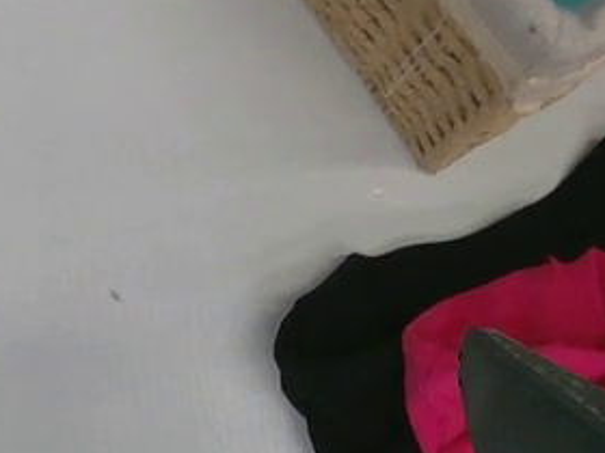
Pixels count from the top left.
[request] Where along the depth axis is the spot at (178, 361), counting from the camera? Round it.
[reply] It's roughly 0.39 meters from the lens.
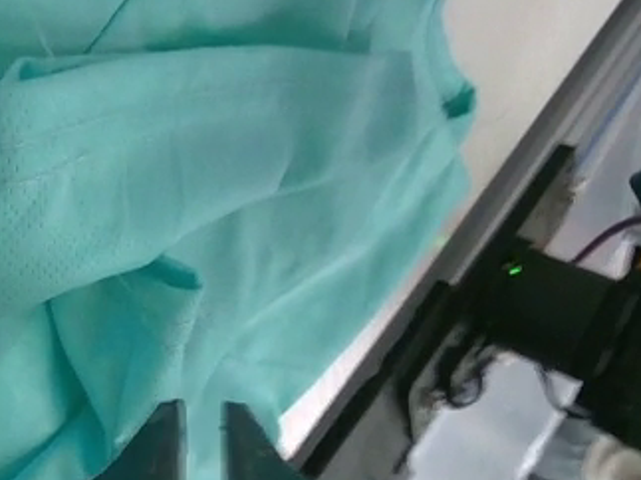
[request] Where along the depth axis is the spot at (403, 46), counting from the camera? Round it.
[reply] It's roughly 0.26 meters from the lens.
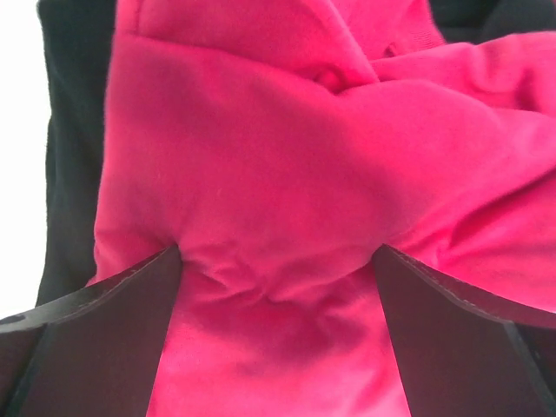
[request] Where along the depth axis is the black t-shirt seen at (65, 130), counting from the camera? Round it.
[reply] It's roughly 0.13 meters from the lens.
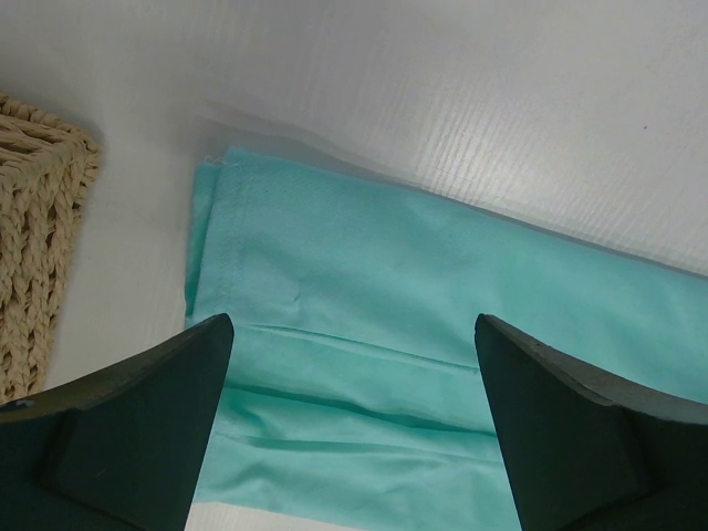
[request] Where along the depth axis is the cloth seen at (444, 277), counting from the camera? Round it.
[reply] It's roughly 0.22 meters from the lens.
